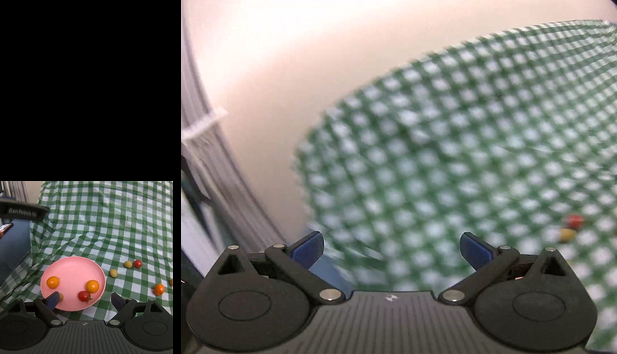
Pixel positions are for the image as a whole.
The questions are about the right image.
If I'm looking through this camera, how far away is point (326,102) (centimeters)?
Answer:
approximately 68.0 centimeters
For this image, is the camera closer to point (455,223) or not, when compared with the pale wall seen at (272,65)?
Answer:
yes
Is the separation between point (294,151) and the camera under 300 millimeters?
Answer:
no
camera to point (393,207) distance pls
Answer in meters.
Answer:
approximately 0.517 meters
